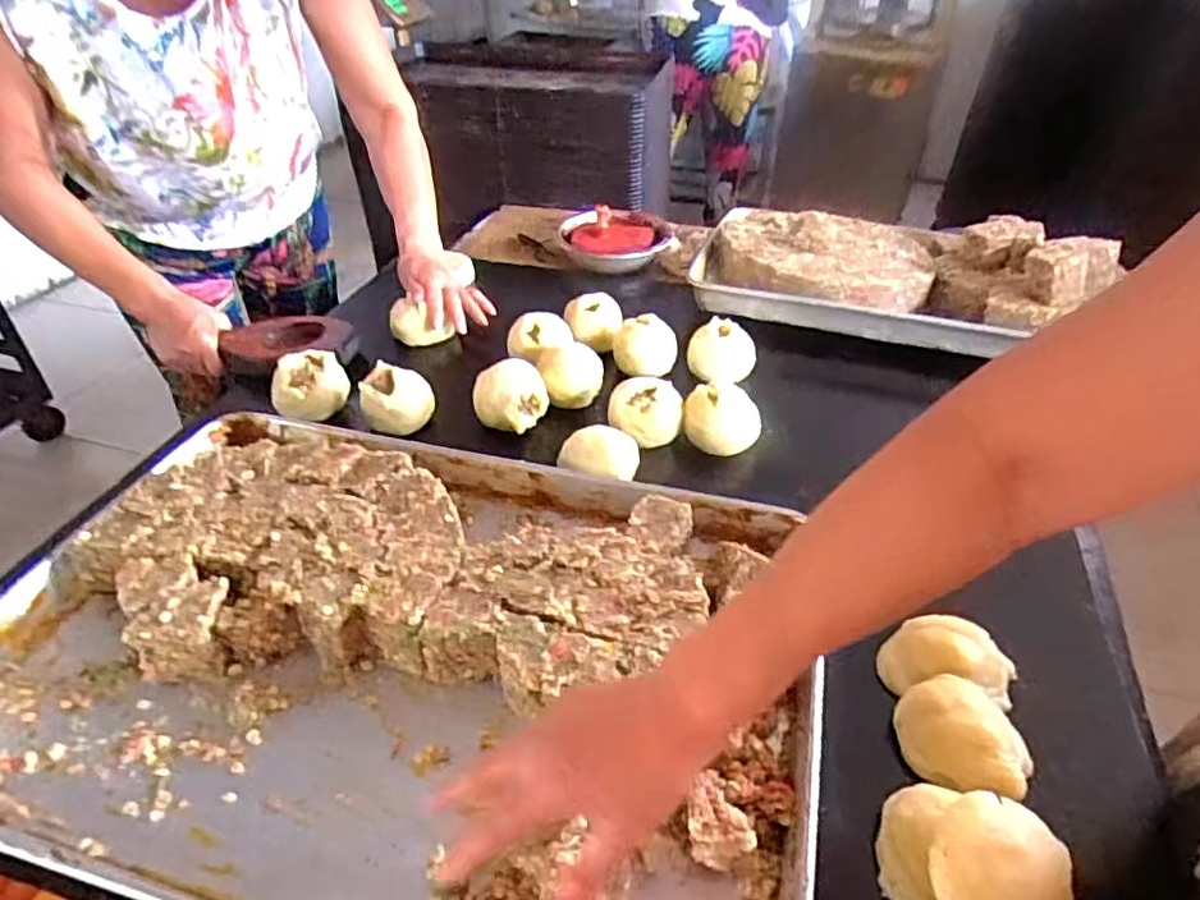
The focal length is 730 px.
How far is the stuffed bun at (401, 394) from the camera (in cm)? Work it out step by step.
Endpoints: (358, 398), (435, 398)
Actual span ≈ 8.2 cm
Apparent span = 435 − 358 = 77 px
Depth = focal length × actual span ÷ apparent span = 730 × 8.2 ÷ 77 = 77.7 cm
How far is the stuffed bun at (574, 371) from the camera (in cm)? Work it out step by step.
Endpoints: (570, 341), (570, 409)
Actual span ≈ 8.0 cm
Apparent span = 409 − 341 = 68 px
Depth = focal length × actual span ÷ apparent span = 730 × 8.0 ÷ 68 = 85.9 cm
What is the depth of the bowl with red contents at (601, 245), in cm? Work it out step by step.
Endpoints: (559, 237), (675, 237)
Actual span ≈ 18.3 cm
Apparent span = 675 − 559 = 116 px
Depth = focal length × actual span ÷ apparent span = 730 × 18.3 ÷ 116 = 115.2 cm
